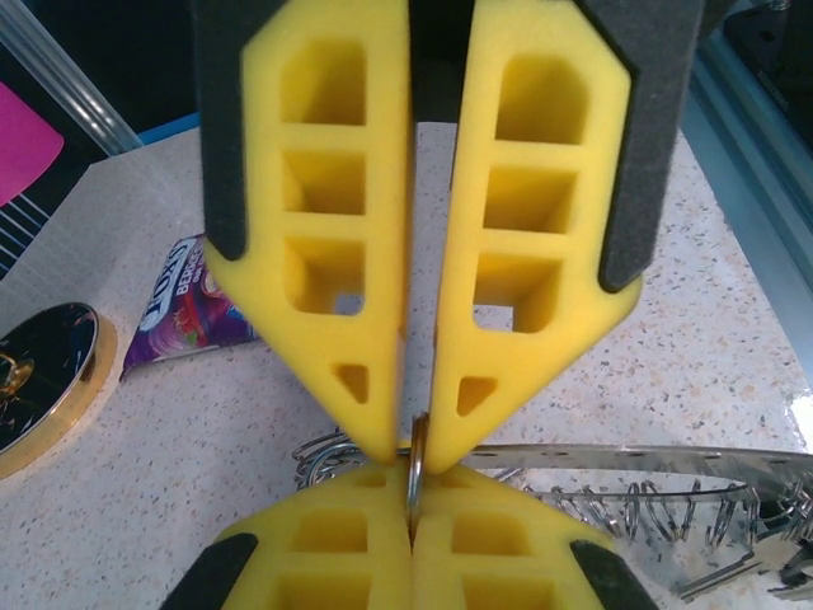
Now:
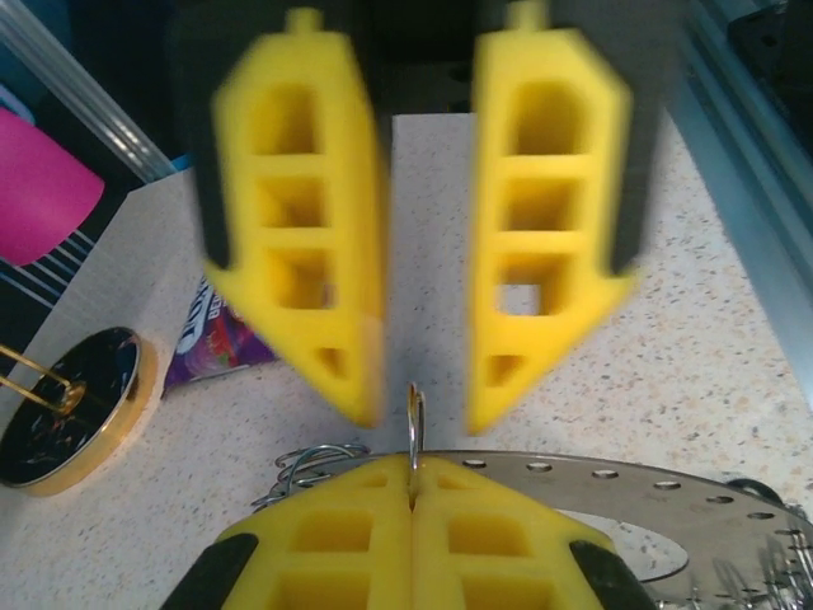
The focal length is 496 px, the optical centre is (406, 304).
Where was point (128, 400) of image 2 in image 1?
[83, 381]
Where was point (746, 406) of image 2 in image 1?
[752, 394]
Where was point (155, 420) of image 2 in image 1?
[112, 402]
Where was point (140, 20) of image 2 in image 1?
out of view
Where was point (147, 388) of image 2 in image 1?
[105, 368]
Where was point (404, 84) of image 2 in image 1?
moved
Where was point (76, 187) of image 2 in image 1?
[29, 143]
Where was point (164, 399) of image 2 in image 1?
[123, 380]
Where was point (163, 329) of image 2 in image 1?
[124, 306]
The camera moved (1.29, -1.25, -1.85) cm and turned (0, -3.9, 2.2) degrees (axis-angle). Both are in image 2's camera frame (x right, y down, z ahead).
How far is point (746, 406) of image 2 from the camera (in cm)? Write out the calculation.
In image 1: (752, 394)
Lens distortion: small
Corrected for the turn = (752, 394) rotated by (0, 3.9, -2.2) degrees = (808, 384)
Disparity in x = 808 − 746 = 62 px
Pixels from centre = 808 − 406 = 402 px
Depth = (focal length × move right − pixels from centre × move ahead) / disparity = (496 × 1.29 − 402 × (-1.85)) / 62 = (639.84 − (-743.7)) / 62 = 1383.54 / 62 = 22.3 cm
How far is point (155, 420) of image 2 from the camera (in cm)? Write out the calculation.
In image 1: (112, 402)
Lens distortion: small
Corrected for the turn = (112, 402) rotated by (0, 3.9, -2.2) degrees = (160, 409)
Disparity in y = 409 − 420 = -11 px
Pixels from centre = 409 − 304 = 105 px
Depth = (focal length × move down − pixels from centre × move ahead) / disparity = (496 × (-1.25) − 105 × (-1.85)) / (-11) = (-620 − (-194.25)) / (-11) = -425.75 / (-11) = 38.7 cm
